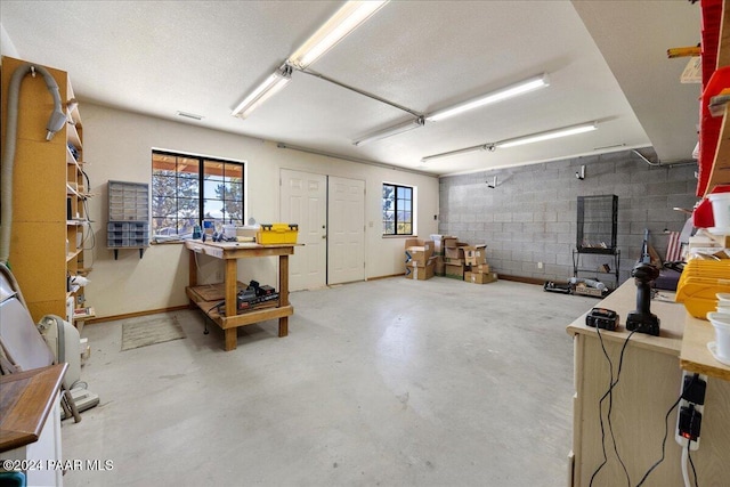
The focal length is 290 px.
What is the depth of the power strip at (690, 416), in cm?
94.4
